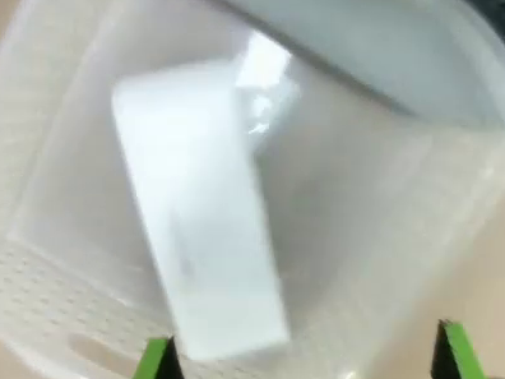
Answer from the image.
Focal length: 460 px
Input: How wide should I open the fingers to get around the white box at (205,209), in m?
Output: about 0.051 m
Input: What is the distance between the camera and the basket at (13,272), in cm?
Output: about 22.7 cm
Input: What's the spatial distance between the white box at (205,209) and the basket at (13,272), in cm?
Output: about 12.7 cm
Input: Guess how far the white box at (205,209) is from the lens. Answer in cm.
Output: about 18.7 cm
